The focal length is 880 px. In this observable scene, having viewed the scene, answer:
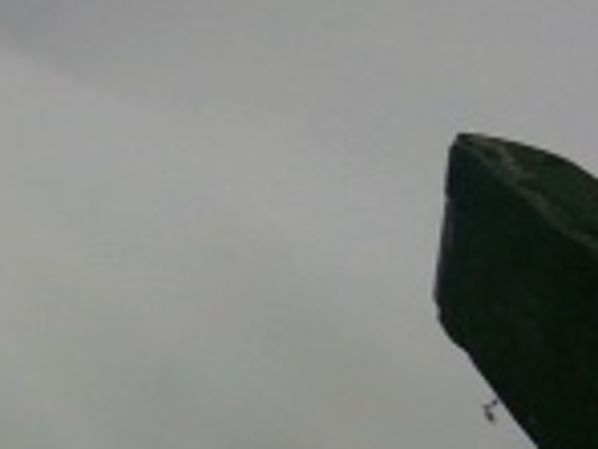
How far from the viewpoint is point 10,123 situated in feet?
0.874

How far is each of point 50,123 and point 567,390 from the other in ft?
0.695

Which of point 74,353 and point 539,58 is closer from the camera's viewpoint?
point 74,353

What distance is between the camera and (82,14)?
29.7cm

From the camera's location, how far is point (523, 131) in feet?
0.879

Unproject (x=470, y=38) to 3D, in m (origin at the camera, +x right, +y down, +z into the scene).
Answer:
(0.052, -0.059, 0.291)

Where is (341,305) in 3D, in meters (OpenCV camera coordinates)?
(0.009, 0.020, 0.233)

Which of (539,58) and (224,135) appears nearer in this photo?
(224,135)

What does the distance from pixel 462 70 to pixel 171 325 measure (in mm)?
123

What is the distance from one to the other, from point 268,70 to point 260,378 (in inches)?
4.17

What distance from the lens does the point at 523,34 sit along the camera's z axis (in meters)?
0.292

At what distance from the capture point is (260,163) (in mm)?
259

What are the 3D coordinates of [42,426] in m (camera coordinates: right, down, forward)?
(-0.062, 0.049, 0.209)

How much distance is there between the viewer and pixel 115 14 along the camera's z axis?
29.7 centimetres

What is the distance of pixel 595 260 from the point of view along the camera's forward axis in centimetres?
8.1

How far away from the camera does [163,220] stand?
24.6 cm

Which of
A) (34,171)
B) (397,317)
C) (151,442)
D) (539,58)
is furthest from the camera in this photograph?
(539,58)

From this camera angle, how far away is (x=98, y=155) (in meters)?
0.259

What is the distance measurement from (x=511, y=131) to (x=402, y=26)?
2.09 inches

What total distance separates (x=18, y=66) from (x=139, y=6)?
4.9 cm

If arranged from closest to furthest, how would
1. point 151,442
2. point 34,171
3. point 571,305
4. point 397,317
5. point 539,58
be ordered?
point 571,305, point 151,442, point 397,317, point 34,171, point 539,58

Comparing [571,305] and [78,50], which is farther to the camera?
[78,50]

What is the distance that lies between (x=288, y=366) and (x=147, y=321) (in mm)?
37
